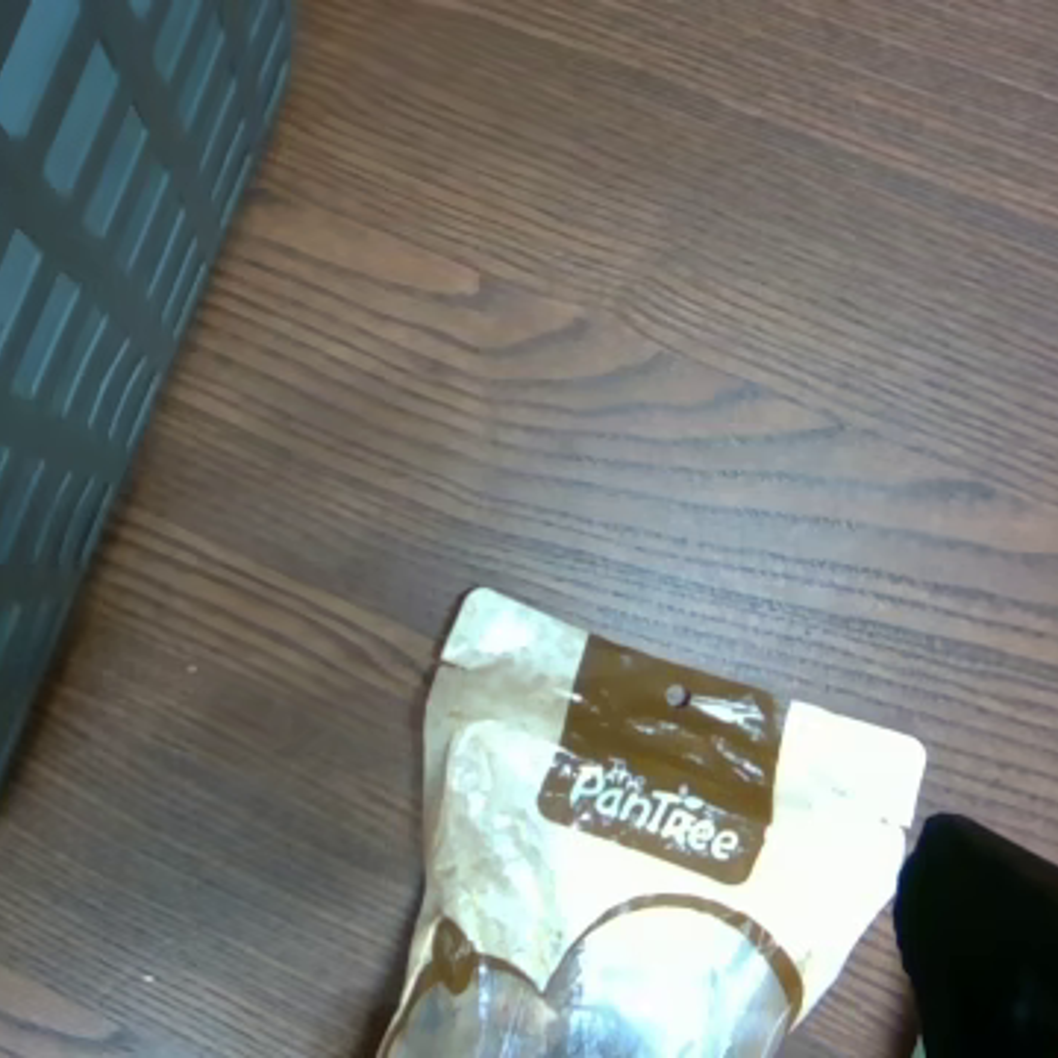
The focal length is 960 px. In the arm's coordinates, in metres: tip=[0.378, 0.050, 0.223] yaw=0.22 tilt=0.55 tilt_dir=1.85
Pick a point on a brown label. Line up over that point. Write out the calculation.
Brown label: pixel (662, 777)
Where the gripper would land: (409, 697)
Gap right in the picture ≈ 0.081 m
Gap up in the picture ≈ -0.022 m
Picture right, in the arm's axes = (cos(yaw), sin(yaw)) = (cos(0.22), sin(0.22)) = (0.976, 0.218)
Picture up, in the arm's axes = (-sin(yaw), cos(yaw)) = (-0.218, 0.976)
Move = gap right · picture right + gap up · picture up = 0.081 · (0.976, 0.218) + (-0.022) · (-0.218, 0.976) = (0.084, -0.004) m
Goal = tip + move = (0.378, 0.050) + (0.084, -0.004) = (0.462, 0.046) m
Length of the move = √(0.084² + (-0.004)²) = 0.084 m
Lined up to begin with (within 0.02 m)? 0.084 ≥ 0.02, so no
